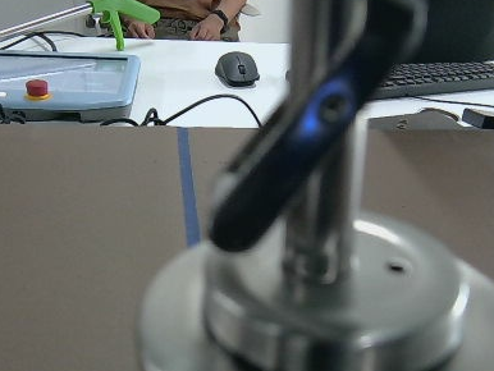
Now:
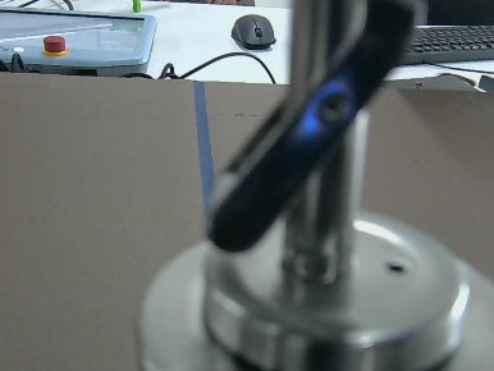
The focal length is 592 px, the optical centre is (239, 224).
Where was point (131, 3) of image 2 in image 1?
[114, 41]
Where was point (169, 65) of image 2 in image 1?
[152, 110]
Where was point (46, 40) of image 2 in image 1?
[28, 84]
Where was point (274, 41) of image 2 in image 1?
[258, 77]
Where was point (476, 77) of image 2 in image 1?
[459, 110]
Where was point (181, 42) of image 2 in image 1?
[165, 82]
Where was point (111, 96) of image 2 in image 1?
[94, 146]
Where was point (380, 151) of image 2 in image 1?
[367, 197]
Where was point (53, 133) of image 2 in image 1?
[34, 188]
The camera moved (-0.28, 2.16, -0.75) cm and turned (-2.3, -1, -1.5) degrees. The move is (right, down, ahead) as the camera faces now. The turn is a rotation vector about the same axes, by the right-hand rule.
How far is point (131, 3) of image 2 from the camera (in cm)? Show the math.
Same point in image 1: (114, 41)
Lens distortion: small
Corrected for the turn = (114, 41) rotated by (2.3, 1, 1.5) degrees = (128, 12)
Parallax in y = 12 - 3 = 9 px, too small to triangulate
Depth by eye ≈ 115.4 cm
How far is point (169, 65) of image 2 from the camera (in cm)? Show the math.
Same point in image 1: (152, 110)
Lens distortion: small
Corrected for the turn = (152, 110) rotated by (2.3, 1, 1.5) degrees = (165, 83)
Parallax in y = 83 - 65 = 18 px
Pixels from centre = 83 - 224 = -141 px
Depth = (focal length * move down - pixels from centre * move ahead) / parallax = (592 * 2.16 - (-141) * (-0.75)) / 18 = (1278.72 - 105.75) / 18 = 1172.97 / 18 = 65.2 cm
